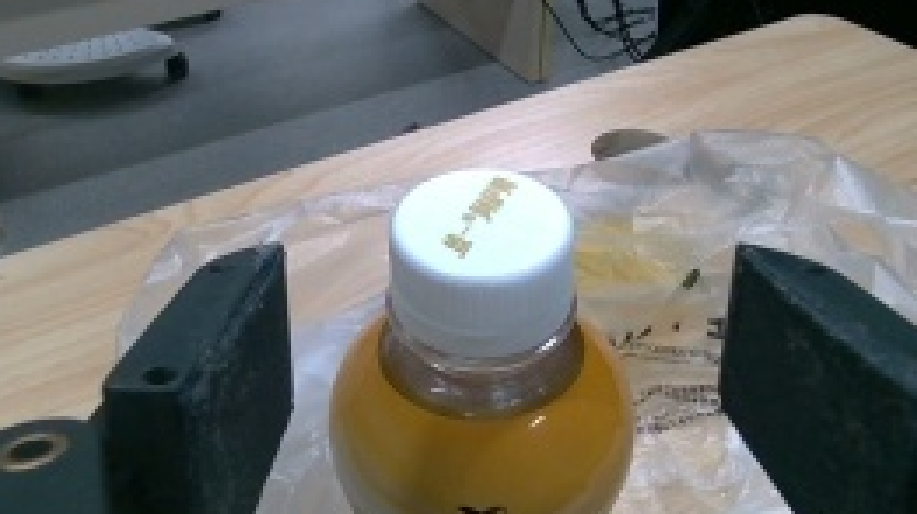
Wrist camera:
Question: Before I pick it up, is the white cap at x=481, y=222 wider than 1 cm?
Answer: yes

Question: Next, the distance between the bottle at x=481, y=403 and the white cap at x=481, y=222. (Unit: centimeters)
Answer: 3.1

